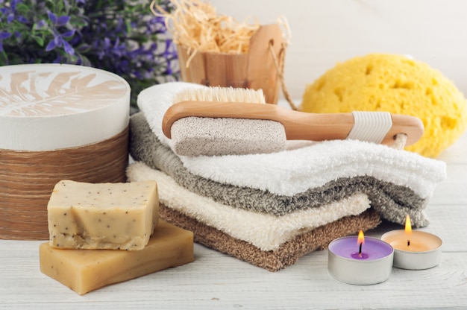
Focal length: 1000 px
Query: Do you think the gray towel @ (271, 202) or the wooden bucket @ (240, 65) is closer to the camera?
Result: The gray towel
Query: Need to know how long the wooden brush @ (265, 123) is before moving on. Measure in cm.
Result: 18.3 centimetres
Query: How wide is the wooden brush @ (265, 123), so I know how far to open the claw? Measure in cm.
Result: 4.3 centimetres
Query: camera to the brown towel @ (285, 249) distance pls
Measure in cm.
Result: 67.2 centimetres
